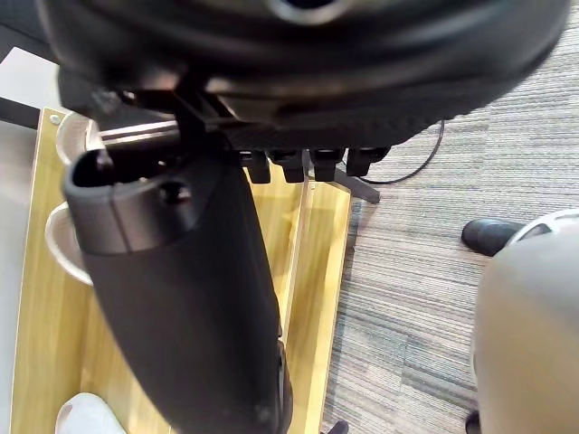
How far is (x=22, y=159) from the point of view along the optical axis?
31.8 centimetres

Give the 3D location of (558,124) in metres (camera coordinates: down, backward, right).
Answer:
(-0.165, -0.449, 0.443)

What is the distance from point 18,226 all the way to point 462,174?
689 mm

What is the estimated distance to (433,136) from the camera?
1.812 feet

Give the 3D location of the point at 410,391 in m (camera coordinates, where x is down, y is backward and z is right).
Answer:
(0.336, -0.538, 0.227)

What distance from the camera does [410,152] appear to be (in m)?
0.575

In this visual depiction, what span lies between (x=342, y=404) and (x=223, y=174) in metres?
0.705

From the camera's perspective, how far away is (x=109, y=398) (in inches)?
12.43

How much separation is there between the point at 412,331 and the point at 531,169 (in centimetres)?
36.5

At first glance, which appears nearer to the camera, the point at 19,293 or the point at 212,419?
the point at 212,419

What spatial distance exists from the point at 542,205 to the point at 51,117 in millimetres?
718

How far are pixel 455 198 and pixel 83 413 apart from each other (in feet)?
2.136

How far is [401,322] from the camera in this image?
1.832ft

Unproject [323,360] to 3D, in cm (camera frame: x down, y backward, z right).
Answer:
(27.6, -54.0, 5.5)

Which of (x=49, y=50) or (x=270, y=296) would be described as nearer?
(x=270, y=296)

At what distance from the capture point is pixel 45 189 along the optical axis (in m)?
0.313

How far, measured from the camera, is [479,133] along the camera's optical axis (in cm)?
51.0

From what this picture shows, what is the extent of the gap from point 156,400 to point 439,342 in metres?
0.582

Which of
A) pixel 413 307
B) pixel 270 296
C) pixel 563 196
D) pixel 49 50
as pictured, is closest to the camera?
pixel 270 296

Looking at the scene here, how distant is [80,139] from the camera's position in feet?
0.813

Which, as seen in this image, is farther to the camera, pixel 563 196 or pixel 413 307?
pixel 413 307

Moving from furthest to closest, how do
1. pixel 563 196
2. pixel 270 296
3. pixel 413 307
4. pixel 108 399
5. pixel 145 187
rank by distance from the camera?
pixel 413 307, pixel 563 196, pixel 108 399, pixel 270 296, pixel 145 187

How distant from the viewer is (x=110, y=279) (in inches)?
1.93
